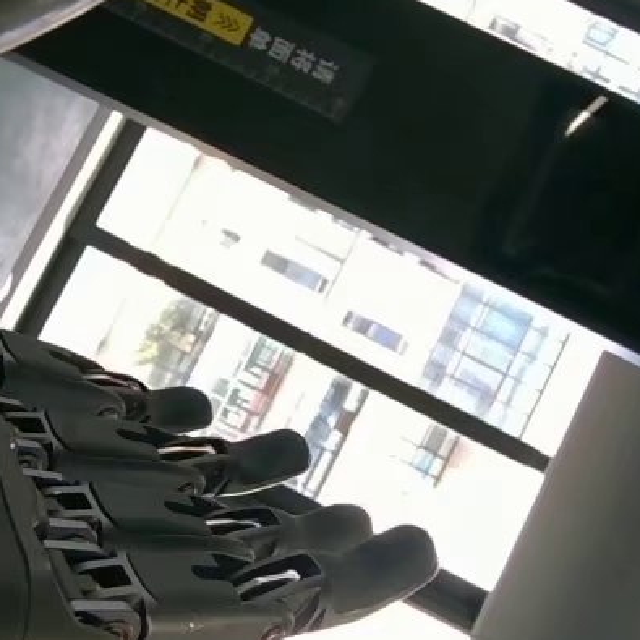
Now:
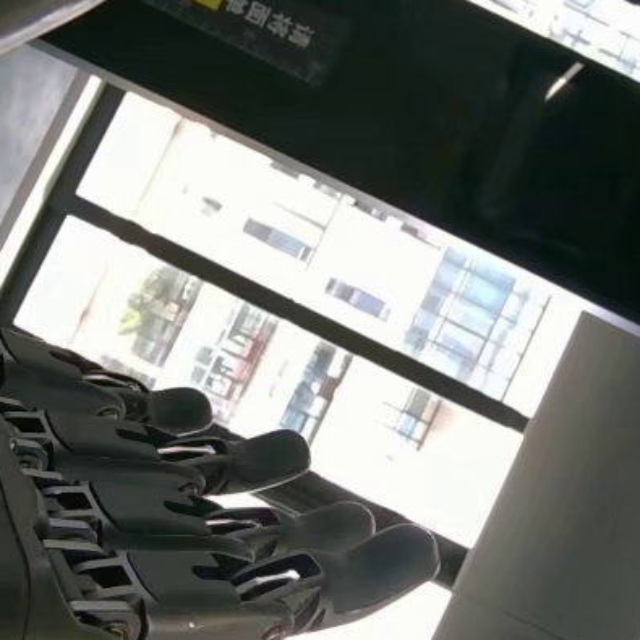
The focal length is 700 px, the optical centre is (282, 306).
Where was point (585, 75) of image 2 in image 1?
[609, 109]
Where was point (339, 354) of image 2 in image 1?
[355, 387]
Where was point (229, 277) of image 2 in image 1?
[245, 309]
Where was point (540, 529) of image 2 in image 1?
[561, 571]
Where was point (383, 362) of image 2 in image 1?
[399, 396]
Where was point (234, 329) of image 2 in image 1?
[250, 361]
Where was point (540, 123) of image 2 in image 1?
[558, 158]
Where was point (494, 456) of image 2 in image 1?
[514, 495]
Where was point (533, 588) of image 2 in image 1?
[555, 634]
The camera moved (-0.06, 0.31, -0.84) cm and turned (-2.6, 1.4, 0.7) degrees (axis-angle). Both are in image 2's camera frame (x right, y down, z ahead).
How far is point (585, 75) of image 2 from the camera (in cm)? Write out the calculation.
Same point in image 1: (609, 109)
Lens distortion: small
Without the rotation = (609, 109) rotated by (2.6, -1.4, -0.7) degrees = (590, 73)
Shift in x = 590 - 585 = 5 px, too small to triangulate
Depth by eye ≈ 43.2 cm
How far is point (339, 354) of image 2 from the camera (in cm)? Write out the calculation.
Same point in image 1: (355, 387)
Lens distortion: small
Without the rotation = (355, 387) rotated by (2.6, -1.4, -0.7) degrees = (338, 354)
Shift in x = 338 - 339 = -1 px, too small to triangulate
Depth by eye ≈ 278.9 cm
